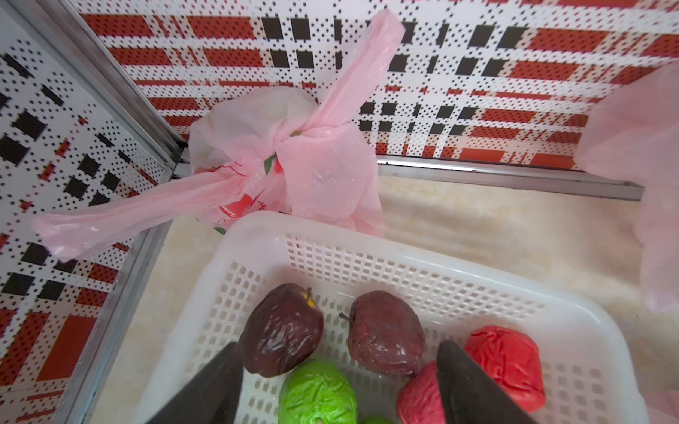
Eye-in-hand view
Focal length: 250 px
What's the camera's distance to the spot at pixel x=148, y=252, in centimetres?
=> 35.9
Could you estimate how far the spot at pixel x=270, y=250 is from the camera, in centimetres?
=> 26.5
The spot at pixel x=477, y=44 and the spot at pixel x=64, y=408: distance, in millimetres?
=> 611
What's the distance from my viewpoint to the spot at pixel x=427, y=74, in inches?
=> 11.7
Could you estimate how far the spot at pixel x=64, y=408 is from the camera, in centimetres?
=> 29.6
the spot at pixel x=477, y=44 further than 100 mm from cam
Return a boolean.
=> True
